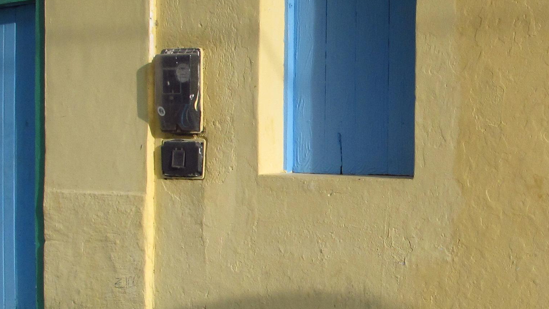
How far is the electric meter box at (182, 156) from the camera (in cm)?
566.0
